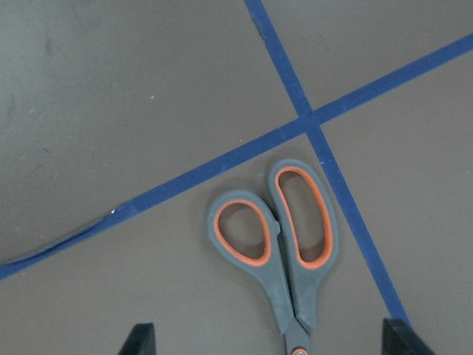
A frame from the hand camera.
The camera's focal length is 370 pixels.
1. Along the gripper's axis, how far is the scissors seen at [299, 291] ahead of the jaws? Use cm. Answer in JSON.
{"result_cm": 6}
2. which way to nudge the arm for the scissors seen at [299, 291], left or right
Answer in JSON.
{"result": "right"}
